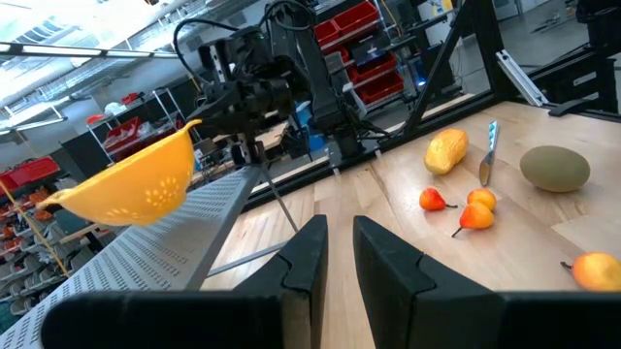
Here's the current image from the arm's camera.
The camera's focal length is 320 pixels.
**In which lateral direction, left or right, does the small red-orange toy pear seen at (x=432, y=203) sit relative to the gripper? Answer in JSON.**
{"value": "right"}

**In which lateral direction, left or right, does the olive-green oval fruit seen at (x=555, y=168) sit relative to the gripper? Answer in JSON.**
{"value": "right"}

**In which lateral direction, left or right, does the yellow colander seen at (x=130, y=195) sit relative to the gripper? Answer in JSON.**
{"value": "left"}

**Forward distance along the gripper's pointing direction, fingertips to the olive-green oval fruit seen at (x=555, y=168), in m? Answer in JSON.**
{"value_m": 0.234}

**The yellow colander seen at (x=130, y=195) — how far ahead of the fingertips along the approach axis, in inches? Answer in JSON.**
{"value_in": 7.8}

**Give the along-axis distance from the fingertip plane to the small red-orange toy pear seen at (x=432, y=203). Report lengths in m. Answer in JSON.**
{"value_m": 0.304}

